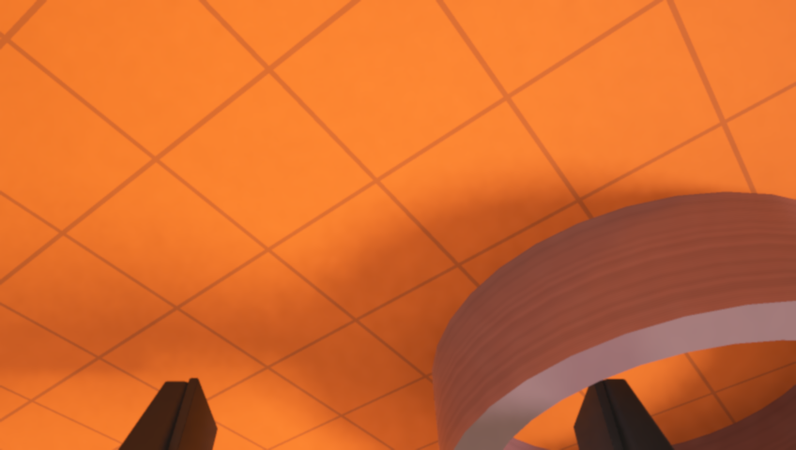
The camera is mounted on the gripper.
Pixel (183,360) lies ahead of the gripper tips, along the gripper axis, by 1 cm.
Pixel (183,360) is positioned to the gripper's left.
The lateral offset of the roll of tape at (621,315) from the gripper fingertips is 3 cm right.
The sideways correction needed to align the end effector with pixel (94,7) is 4 cm left.
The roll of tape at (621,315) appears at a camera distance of 8 cm.
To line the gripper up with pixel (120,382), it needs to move 6 cm left.
